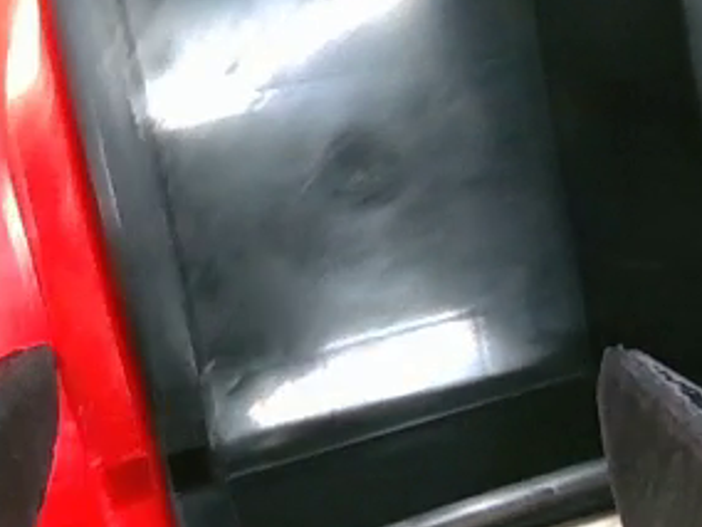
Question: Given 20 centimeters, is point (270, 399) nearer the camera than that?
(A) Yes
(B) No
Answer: B

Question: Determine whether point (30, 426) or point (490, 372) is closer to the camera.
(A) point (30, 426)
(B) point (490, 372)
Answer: A

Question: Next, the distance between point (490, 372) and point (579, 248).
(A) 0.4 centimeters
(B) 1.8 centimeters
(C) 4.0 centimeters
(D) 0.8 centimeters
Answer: C

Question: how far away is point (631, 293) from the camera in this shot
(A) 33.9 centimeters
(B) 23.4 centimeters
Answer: B

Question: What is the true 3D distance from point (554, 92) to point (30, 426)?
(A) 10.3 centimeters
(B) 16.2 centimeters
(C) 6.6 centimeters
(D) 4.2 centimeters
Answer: B

